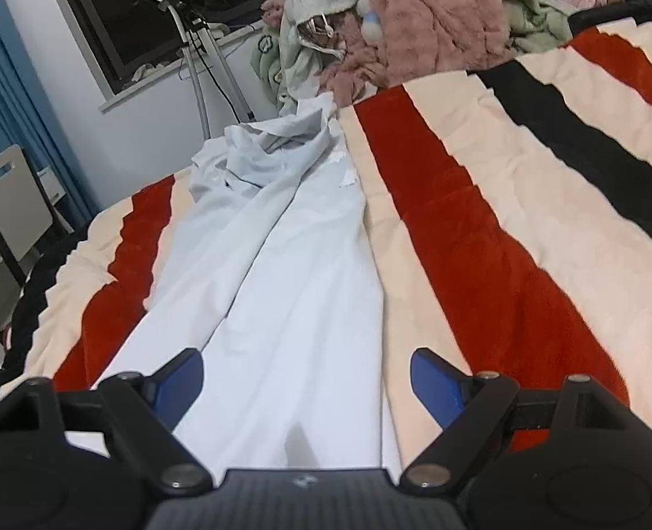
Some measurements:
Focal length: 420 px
Looking at this photo, is the pale blue shirt at <294, 266> farther from the camera than the chair at <13, 206>?
a. No b. Yes
=> a
For this image, determine the depth of the spot at <77, 102>.
a. 264.9 cm b. 160.1 cm
=> b
how far is it the metal stand at <225, 72> to the pale blue shirt at <294, 266>
a. 579.2 cm b. 121.3 cm c. 265.1 cm d. 55.5 cm
=> b
Distance between the spot at <356, 396> and the chair at <13, 206> please
a. 99.9 cm b. 144.1 cm
=> b
How much distance separates the camera from the metal stand at <225, 72>?
a. 81.6 cm b. 132.2 cm
=> b
What's the camera's distance to the spot at <446, 216>?
a. 12.6 cm b. 7.3 cm c. 37.7 cm d. 21.8 cm
=> c
